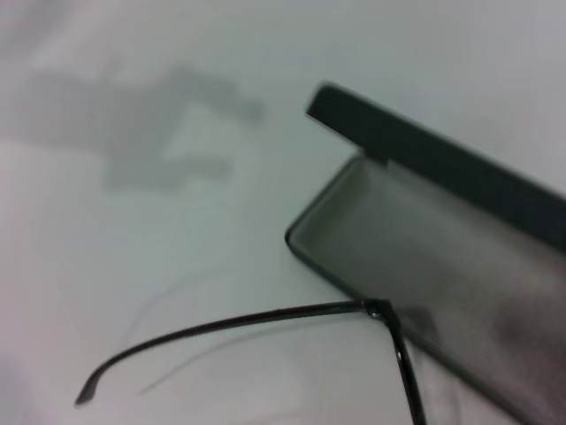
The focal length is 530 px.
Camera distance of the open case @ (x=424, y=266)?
About 0.237 meters
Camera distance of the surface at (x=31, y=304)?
About 0.269 meters
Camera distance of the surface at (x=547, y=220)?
About 0.173 meters
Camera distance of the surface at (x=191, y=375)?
About 0.235 meters
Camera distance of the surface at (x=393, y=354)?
About 0.222 meters
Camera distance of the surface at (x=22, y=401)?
About 0.244 meters
